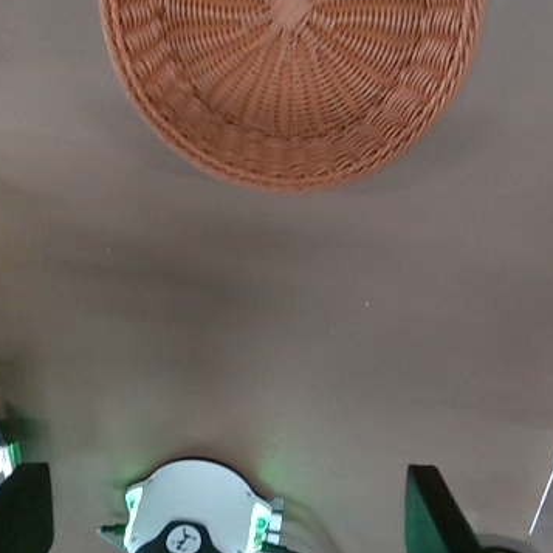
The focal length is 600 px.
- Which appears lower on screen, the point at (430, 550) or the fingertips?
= the point at (430, 550)
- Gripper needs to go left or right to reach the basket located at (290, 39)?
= right
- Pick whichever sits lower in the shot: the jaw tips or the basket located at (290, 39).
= the jaw tips
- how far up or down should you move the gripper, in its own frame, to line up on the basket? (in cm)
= 19.7 up
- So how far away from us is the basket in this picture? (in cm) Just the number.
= 51.0
